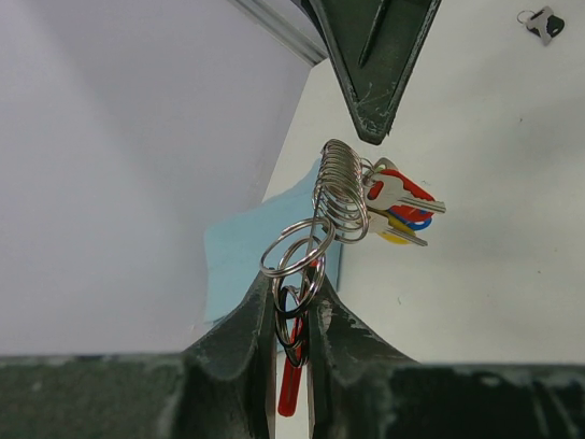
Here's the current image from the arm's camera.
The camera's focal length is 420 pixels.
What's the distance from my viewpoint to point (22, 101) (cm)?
59.9 centimeters.
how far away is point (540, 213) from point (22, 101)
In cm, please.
66.3 centimeters.
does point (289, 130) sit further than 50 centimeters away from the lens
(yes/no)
Yes.
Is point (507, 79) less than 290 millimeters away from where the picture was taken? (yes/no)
No.
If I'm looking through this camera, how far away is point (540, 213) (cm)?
33.7 centimeters.
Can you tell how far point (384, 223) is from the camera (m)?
0.240 meters.
